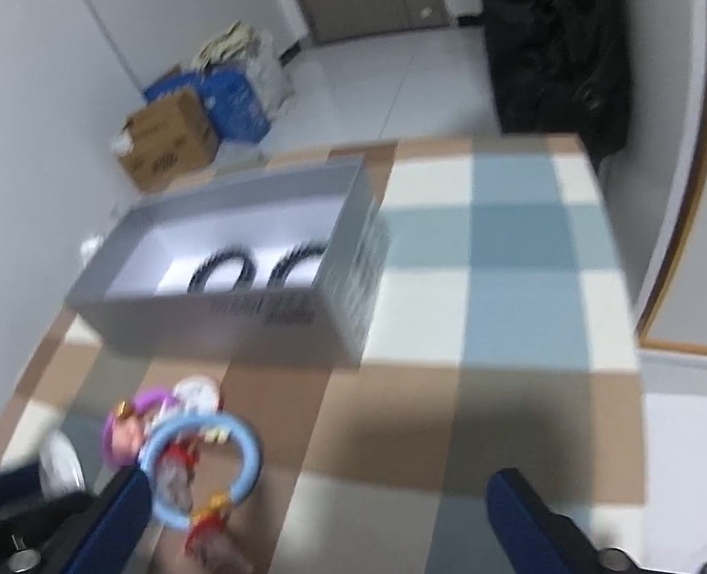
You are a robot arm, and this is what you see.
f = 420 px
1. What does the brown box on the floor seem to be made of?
It seems to be made of cardboard.
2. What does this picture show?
A table with a checked cover holds an open grey box and some colourful rings with small charms, with a tiled floor and a pile of belongings in the background.
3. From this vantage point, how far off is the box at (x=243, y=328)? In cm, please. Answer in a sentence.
The box at (x=243, y=328) sits about 19.6 centimetres away.
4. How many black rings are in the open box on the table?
Two black rings.
